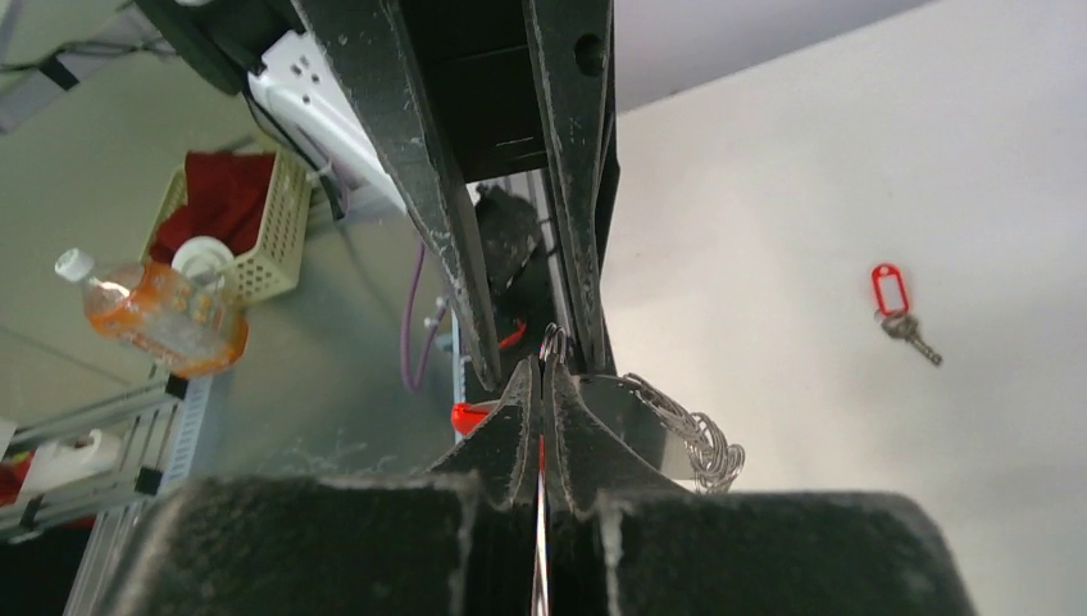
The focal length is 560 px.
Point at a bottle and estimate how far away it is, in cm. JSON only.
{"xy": [149, 308], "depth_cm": 58.6}
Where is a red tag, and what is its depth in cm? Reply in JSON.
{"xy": [892, 300], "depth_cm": 46.6}
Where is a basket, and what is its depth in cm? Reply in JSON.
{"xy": [262, 270], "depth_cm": 68.6}
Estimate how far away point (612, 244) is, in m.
0.604
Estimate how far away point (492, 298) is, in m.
0.543
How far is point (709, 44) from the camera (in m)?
0.718
